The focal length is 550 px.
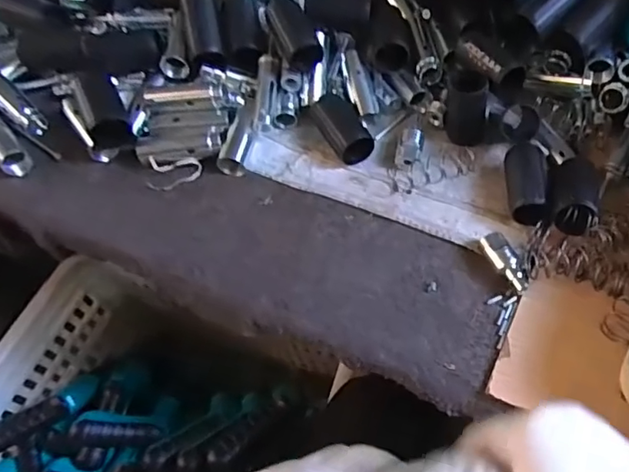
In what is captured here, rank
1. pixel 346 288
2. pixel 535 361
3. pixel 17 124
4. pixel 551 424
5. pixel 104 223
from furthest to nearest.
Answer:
pixel 17 124
pixel 104 223
pixel 346 288
pixel 535 361
pixel 551 424

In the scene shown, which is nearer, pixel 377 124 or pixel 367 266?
pixel 367 266

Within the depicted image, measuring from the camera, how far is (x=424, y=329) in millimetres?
393

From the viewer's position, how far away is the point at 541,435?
229mm

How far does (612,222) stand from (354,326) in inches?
8.30

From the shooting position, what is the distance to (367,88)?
0.504 m

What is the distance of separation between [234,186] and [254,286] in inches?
3.98

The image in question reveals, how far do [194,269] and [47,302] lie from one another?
42.4 cm

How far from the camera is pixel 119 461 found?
29.04 inches

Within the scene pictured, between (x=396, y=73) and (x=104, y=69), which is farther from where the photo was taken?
(x=104, y=69)

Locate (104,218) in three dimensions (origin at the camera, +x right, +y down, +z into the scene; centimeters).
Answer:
(-16.6, -1.4, 50.2)

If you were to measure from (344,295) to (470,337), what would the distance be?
0.100 m

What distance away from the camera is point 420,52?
1.663ft

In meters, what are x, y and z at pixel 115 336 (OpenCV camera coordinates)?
(-0.300, 0.160, 0.947)

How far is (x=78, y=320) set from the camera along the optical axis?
863 millimetres

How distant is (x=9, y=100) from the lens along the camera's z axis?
56.0 centimetres

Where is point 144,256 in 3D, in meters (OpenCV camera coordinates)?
(-0.128, 0.017, 0.475)

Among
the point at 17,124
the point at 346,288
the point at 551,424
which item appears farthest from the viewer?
the point at 17,124

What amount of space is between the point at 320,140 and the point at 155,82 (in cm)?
17.1

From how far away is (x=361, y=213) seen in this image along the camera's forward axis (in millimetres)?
458

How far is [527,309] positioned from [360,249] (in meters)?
0.139

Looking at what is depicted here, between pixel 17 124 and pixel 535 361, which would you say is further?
pixel 17 124

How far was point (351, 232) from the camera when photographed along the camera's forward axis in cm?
44.9
